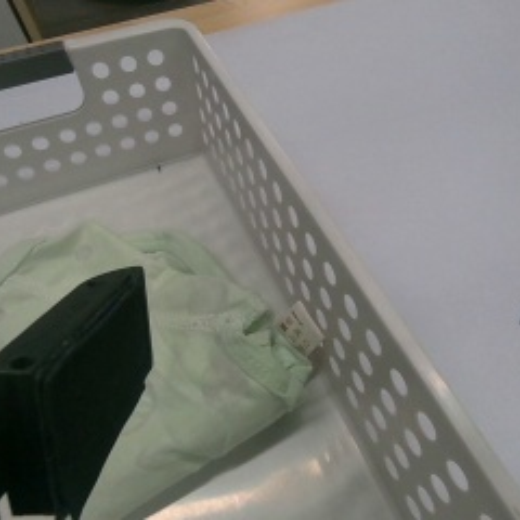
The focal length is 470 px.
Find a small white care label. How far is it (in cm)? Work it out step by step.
Position in the image: (300, 328)
Endpoints: (287, 313), (319, 345)
Apparent size = sqrt((319 - 287)**2 + (345 - 313)**2) = 45 px
True size ~ 2.0 cm
Depth = focal length * true size / apparent size = 470 * 2.0 / 45 = 20.9 cm
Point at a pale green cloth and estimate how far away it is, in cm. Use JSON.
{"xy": [228, 373], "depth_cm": 18.6}
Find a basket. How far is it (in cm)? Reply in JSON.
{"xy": [98, 126], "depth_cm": 26.6}
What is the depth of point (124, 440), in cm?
18.2
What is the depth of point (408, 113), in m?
0.33
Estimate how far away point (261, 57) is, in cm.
37.4
